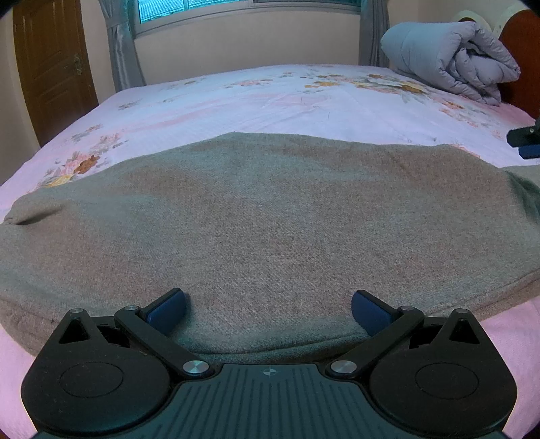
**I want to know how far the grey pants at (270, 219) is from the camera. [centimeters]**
Close to 18.1 cm.

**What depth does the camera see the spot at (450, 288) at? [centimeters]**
Close to 13.0 cm.

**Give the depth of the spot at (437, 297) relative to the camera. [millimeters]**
It's roughly 122 mm from the lens.

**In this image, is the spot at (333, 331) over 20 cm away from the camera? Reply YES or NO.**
NO

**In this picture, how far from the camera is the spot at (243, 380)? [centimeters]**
The camera is 5.8 cm from the spot at (243, 380).

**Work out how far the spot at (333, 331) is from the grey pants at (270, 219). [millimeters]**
I get 90 mm.

